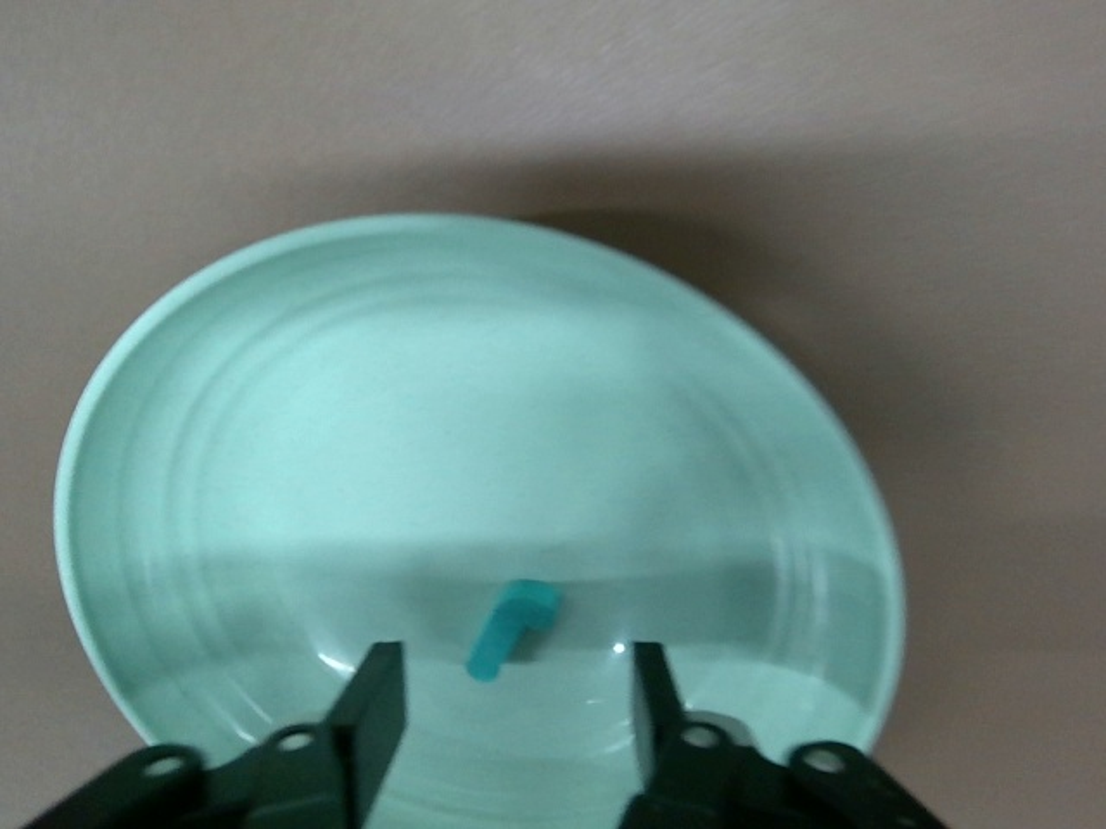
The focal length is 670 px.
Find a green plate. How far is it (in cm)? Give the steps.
Location: (260, 415)
Edges: (54, 522), (889, 522)
Size in the image = 889 - 54 = 835 px
True size ≈ 18.3 cm
Depth = focal length · true size / size in the image = 670 · 18.3 / 835 = 14.7 cm
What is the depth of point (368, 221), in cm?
11.8
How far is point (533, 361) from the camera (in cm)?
14.7
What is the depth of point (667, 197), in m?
0.14
